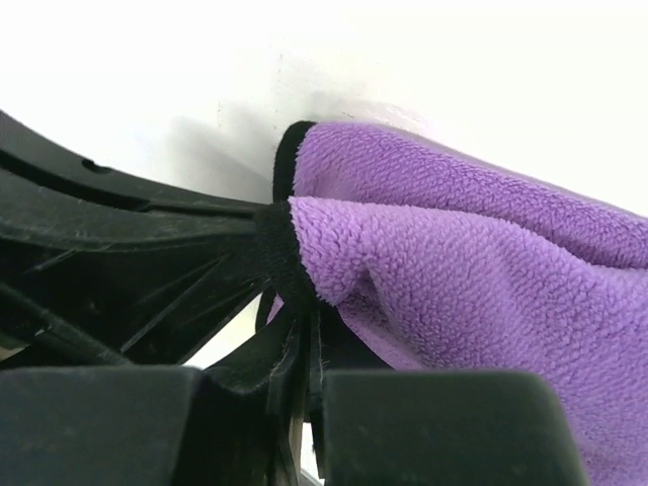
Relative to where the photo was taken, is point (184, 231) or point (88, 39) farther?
point (88, 39)

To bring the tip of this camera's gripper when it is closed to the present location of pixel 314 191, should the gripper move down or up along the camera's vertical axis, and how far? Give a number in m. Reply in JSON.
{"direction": "up", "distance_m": 0.038}

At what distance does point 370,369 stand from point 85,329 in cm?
9.1

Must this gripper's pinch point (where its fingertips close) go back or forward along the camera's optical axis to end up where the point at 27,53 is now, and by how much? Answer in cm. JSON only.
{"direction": "forward", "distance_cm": 9.4}

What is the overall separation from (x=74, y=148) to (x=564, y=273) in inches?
11.10

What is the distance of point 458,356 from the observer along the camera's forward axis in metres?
0.10

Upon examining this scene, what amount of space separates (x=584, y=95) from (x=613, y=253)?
0.04 m

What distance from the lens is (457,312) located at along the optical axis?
0.10 meters

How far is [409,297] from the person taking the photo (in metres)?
0.10

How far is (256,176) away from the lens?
0.18m

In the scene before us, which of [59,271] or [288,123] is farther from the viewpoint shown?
[288,123]

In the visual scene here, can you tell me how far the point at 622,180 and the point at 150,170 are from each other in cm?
21.2

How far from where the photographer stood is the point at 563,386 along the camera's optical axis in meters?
0.10

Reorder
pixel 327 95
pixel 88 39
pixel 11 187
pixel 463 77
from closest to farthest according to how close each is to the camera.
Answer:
pixel 11 187 → pixel 463 77 → pixel 327 95 → pixel 88 39

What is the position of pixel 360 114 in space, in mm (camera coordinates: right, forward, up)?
(12, 142, 46)

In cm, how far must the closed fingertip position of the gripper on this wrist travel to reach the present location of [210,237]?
4.4

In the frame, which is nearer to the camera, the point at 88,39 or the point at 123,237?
the point at 123,237

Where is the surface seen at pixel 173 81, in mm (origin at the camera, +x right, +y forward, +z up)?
(-71, 185, 77)

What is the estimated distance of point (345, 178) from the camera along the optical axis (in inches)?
5.07

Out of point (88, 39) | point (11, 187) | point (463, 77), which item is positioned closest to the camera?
point (11, 187)

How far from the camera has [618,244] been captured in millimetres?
104

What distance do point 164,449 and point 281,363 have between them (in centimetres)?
5.0

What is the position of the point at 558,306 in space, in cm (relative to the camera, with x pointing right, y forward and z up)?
(5.8, 9.9, -1.5)

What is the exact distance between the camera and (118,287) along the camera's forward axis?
127mm

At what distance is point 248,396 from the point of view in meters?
0.04

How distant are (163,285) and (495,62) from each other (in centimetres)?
12.5

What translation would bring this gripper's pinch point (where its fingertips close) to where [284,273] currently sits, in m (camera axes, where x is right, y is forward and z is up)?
(-0.006, -0.042, 0.012)
